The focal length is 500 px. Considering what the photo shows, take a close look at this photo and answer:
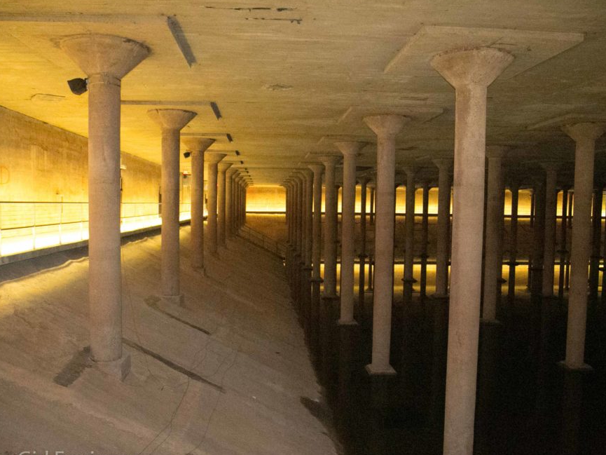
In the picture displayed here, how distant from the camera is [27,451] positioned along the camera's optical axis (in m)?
4.97

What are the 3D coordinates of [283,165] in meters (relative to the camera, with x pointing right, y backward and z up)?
(-1.08, -27.64, 3.38)

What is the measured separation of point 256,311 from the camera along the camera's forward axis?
16422 millimetres

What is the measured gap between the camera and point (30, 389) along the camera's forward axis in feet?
19.8

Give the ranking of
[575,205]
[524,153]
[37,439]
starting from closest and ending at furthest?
[37,439]
[575,205]
[524,153]

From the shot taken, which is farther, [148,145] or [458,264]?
[148,145]

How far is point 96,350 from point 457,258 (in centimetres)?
552

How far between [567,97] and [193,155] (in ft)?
39.4

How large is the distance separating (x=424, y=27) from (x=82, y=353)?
22.0 ft

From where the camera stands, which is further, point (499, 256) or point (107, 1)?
point (499, 256)

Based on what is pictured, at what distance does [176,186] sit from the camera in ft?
43.9

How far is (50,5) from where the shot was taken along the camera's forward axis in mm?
5990

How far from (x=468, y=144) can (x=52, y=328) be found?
22.9 feet

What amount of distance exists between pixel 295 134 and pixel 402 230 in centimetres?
3320

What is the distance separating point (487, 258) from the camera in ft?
58.9

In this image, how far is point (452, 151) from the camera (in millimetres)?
19882

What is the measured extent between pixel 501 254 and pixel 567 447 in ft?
49.7

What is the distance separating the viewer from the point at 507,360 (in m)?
13.8

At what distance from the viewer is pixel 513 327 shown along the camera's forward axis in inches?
697

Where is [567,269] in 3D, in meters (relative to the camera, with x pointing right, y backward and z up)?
(17.30, -33.22, -2.75)

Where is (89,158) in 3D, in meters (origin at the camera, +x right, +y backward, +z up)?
(-3.11, -7.29, 1.00)

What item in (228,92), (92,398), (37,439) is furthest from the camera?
(228,92)

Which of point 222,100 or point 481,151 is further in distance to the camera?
point 222,100
